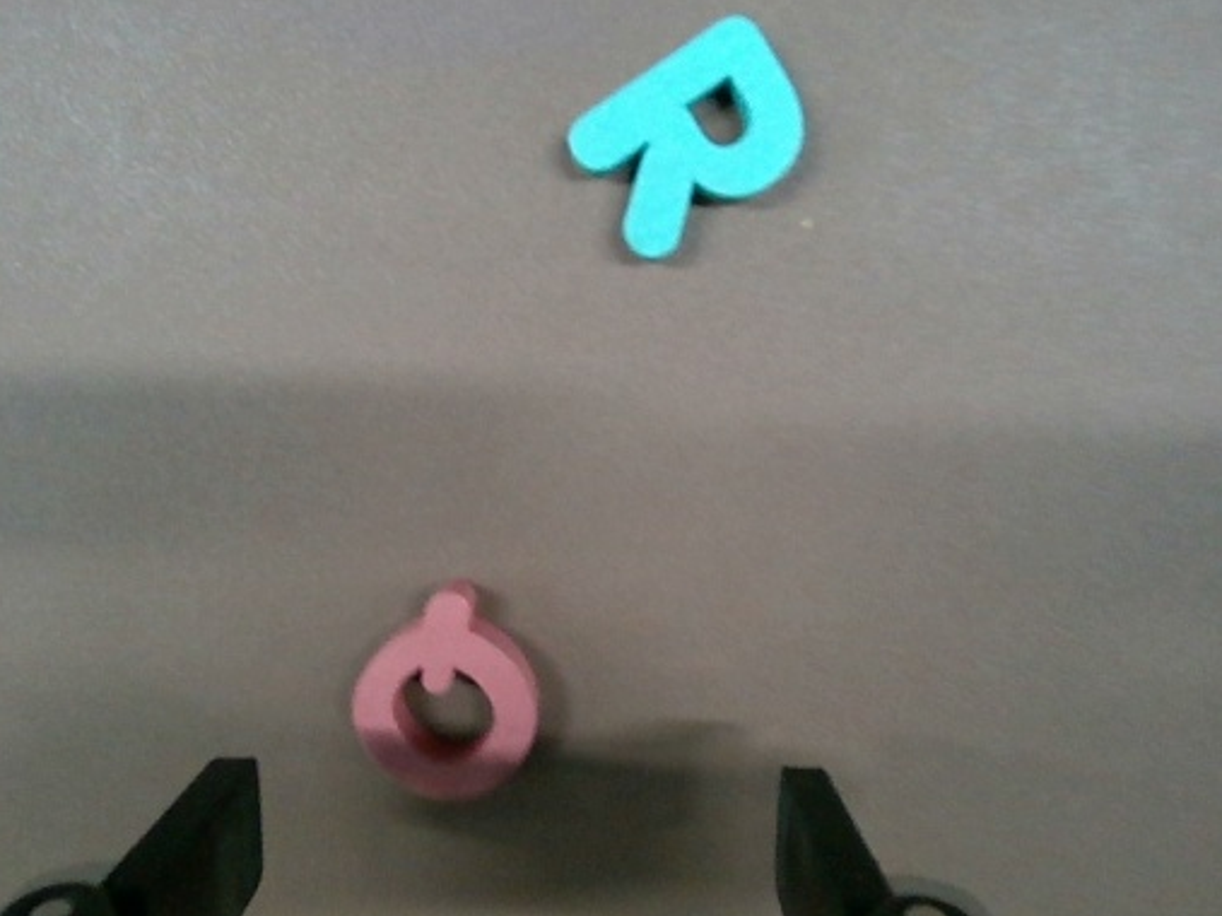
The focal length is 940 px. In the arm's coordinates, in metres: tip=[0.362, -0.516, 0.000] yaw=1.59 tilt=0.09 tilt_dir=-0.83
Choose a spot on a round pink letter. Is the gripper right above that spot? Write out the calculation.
Round pink letter: pixel (444, 702)
Going straight down, the gripper lands at: (527, 789)
Gap right in the picture ~ -0.015 m
Gap up in the picture ~ 0.017 m
Picture right, in the arm's axes = (cos(yaw), sin(yaw)) = (cos(1.59), sin(1.59)) = (-0.019, 1.000)
Picture up, in the arm's axes = (-sin(yaw), cos(yaw)) = (-1.000, -0.019)
Move = gap right * picture right + gap up * picture up = -0.015 * (-0.019, 1.000) + 0.017 * (-1.000, -0.019) = (-0.017, -0.015) m
New position = tip + move = (0.362, -0.516) + (-0.017, -0.015) = (0.345, -0.531) m
Length of the move = sqrt((-0.017)**2 + (-0.015)**2) = 0.023 m
Lined up (within 0.02 m)? 0.023 >= 0.02, so no
